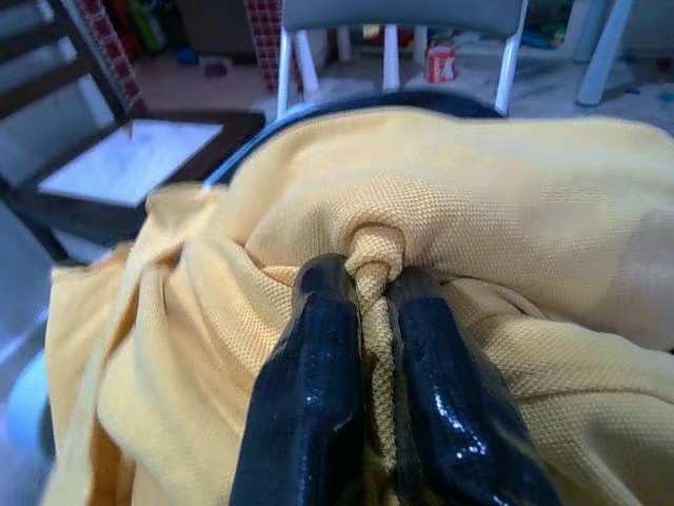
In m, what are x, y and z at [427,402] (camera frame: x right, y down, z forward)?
(0.012, 0.020, 0.059)

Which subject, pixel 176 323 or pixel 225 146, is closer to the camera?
pixel 176 323

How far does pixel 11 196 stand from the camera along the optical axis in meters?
0.852

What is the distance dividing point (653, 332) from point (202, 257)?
12.8 centimetres

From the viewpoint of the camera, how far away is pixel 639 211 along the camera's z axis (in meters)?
0.106

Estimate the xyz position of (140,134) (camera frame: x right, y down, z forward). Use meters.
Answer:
(-0.431, -0.256, 0.908)

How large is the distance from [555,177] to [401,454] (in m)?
0.077

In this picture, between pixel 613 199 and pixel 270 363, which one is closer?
pixel 270 363

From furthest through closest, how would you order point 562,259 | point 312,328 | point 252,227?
point 252,227 > point 562,259 > point 312,328

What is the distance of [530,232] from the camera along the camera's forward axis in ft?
0.315

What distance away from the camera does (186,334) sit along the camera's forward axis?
0.394 ft

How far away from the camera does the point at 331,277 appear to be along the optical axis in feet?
0.266

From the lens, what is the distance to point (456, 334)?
66mm

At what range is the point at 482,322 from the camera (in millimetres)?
94

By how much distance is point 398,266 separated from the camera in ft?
0.283

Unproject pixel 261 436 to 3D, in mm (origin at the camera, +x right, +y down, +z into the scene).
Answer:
(-11, 25, 58)

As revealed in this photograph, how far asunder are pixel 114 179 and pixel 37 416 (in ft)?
2.221

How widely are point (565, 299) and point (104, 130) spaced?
3.488 ft

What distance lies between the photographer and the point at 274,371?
65mm

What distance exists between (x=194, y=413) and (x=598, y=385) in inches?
3.39

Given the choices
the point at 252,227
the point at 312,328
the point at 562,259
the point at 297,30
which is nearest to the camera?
the point at 312,328

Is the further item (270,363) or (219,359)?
(219,359)

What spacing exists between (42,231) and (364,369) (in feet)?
3.452
